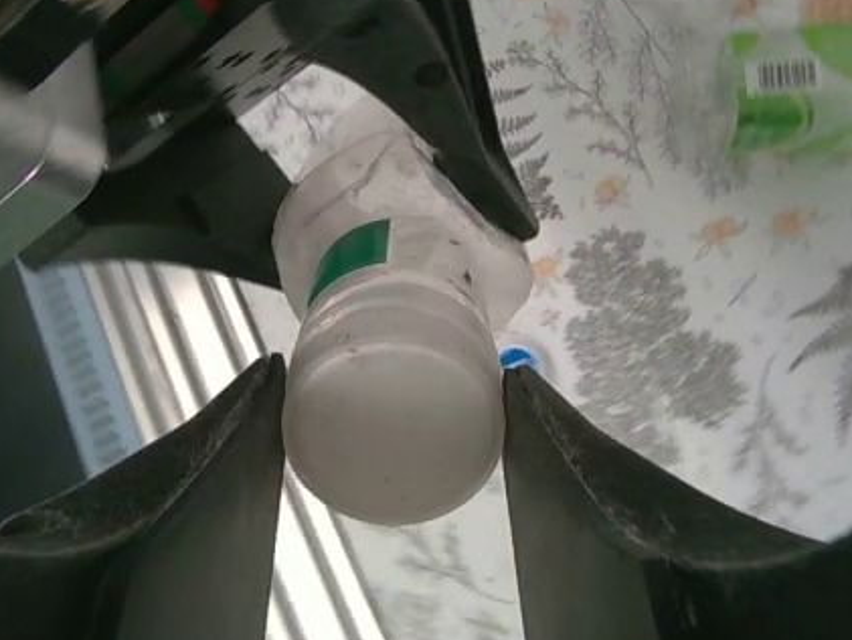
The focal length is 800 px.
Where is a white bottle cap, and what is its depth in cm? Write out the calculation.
Pixel: (393, 408)
Edge pixels: (393, 278), (393, 523)
Size in the image = 523 - 278 = 245 px
Actual size ~ 4.5 cm
Depth = focal length * actual size / size in the image = 800 * 4.5 / 245 = 14.7 cm
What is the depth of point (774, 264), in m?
0.420
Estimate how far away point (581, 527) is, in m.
0.084
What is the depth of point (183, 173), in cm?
21.2
